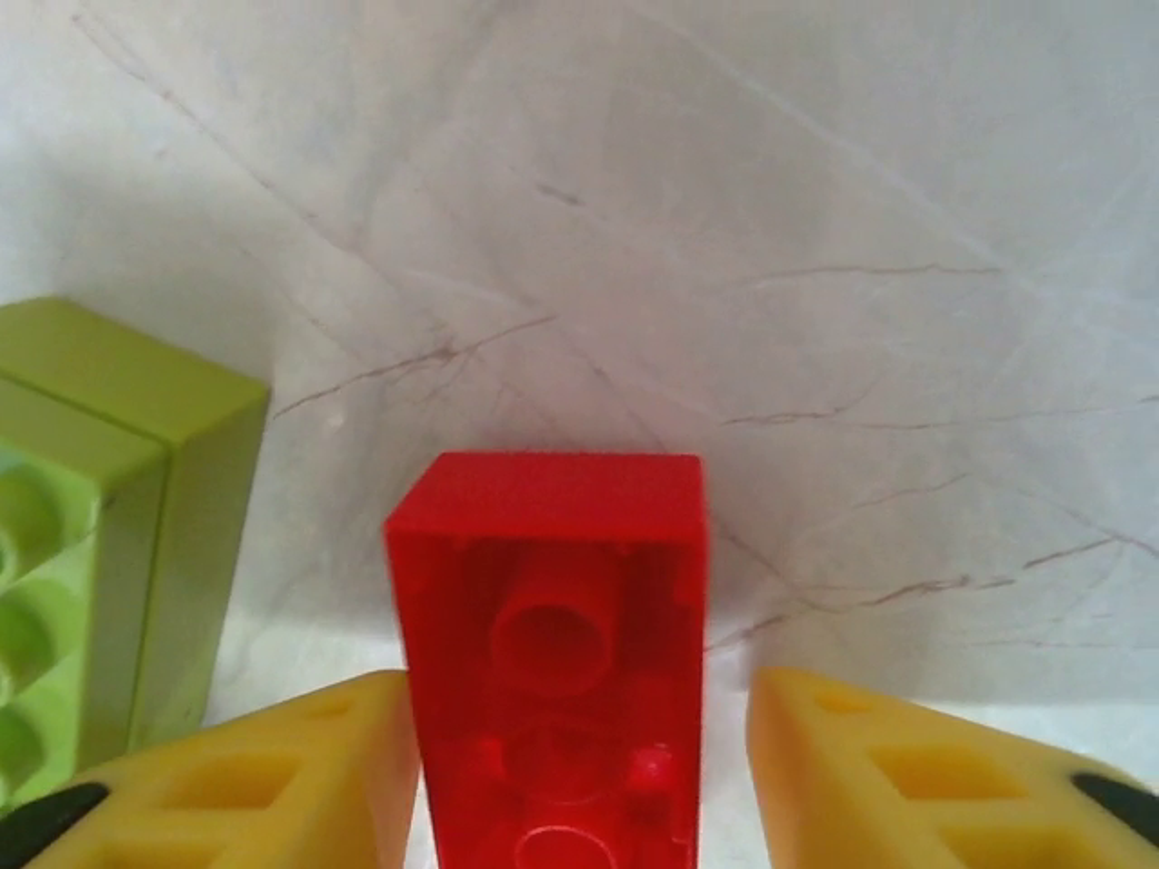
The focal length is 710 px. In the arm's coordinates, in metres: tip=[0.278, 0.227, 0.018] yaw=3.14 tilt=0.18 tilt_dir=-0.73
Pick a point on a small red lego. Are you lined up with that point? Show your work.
Small red lego: pixel (553, 634)
Going straight down, the gripper lands at: (582, 705)
Offset right in the image ≈ -0.001 m
Offset up in the image ≈ 0.021 m
Image right, in the arm's axes = (cos(yaw), sin(yaw)) = (cos(3.14), sin(3.14)) = (-1.000, 0.002)
Image up, in the arm's axes = (-sin(yaw), cos(yaw)) = (-0.002, -1.000)
Move = offset right * image right + offset up * image up = -0.001 * (-1.000, 0.002) + 0.021 * (-0.002, -1.000) = (0.001, -0.021) m
Goal = tip + move = (0.278, 0.227) + (0.001, -0.021) = (0.279, 0.206) m
Length of the move = sqrt(0.001^2 + (-0.021)^2) = 0.021 m
Lined up (within 0.02 m)? 0.021 >= 0.02, so no
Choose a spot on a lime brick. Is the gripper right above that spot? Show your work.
Lime brick: pixel (91, 544)
Going straight down, the gripper lands at: (582, 705)
Offset right in the image ≈ -0.045 m
Offset up in the image ≈ 0.033 m
Image right, in the arm's axes = (cos(yaw), sin(yaw)) = (cos(3.14), sin(3.14)) = (-1.000, 0.002)
Image up, in the arm's axes = (-sin(yaw), cos(yaw)) = (-0.002, -1.000)
Move = offset right * image right + offset up * image up = -0.045 * (-1.000, 0.002) + 0.033 * (-0.002, -1.000) = (0.045, -0.033) m
Goal = tip + move = (0.278, 0.227) + (0.045, -0.033) = (0.323, 0.194) m
Length of the move = sqrt(0.045^2 + (-0.033)^2) = 0.056 m
Lined up (within 0.02 m)? 0.056 >= 0.02, so no
